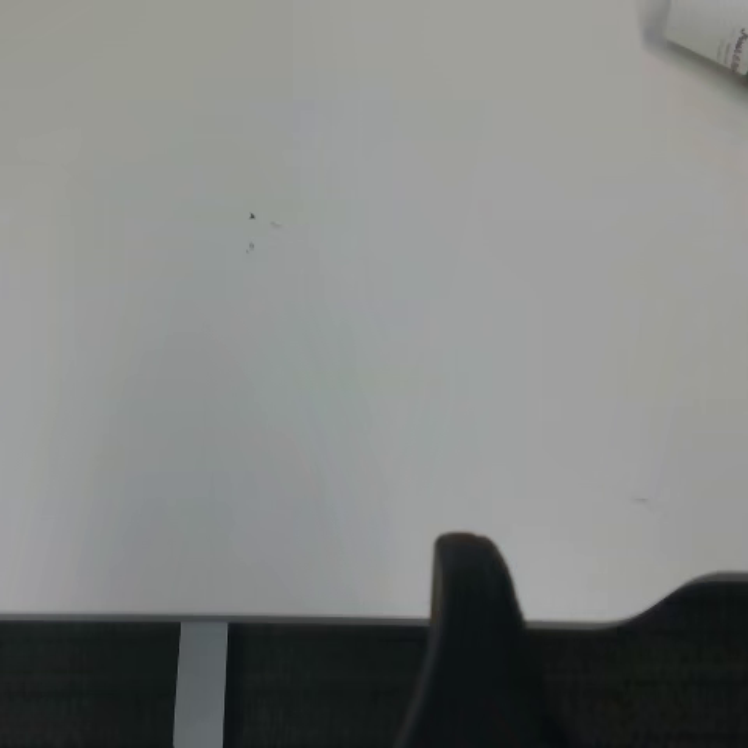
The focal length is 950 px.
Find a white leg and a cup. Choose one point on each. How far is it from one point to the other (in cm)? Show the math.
White leg: at (204, 686), depth ≈ 120.6 cm
Cup: at (739, 39), depth ≈ 56.9 cm
Offset across the image ≈ 69.7 cm
Depth offset = 120.6 - 56.9 = 63.7 cm
Straight-line distance = sqrt(offset across the image^2 + depth offset^2) = sqrt(69.7^2 + 63.7^2) = 94.4 cm
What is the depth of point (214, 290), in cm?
53.8
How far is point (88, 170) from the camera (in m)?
0.57
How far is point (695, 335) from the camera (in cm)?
52.7
